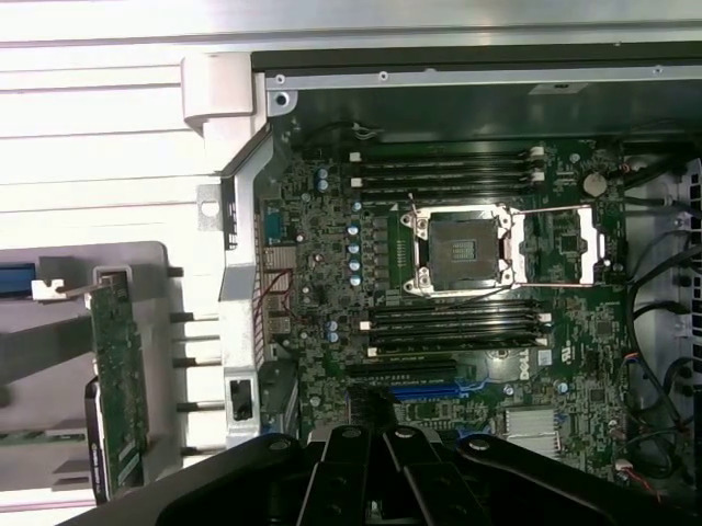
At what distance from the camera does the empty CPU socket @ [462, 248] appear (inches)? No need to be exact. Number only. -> 14
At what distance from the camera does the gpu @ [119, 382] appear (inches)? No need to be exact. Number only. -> 12
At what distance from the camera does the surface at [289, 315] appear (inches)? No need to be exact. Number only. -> 14
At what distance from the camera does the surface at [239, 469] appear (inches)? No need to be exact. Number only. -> 4
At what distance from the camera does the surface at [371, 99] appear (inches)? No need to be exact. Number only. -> 9
